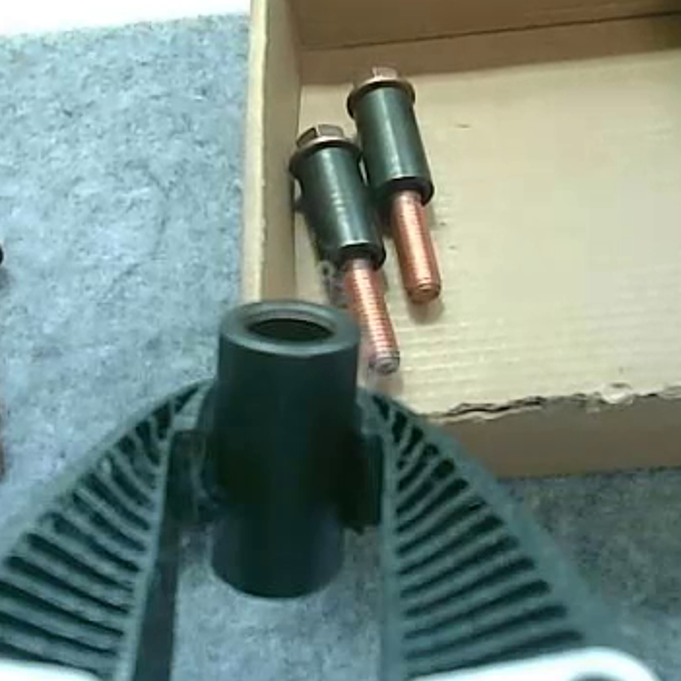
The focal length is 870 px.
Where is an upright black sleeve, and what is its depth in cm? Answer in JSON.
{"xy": [284, 454], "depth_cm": 11.6}
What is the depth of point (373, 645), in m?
0.192
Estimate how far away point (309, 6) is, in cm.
28.0
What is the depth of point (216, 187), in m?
0.268
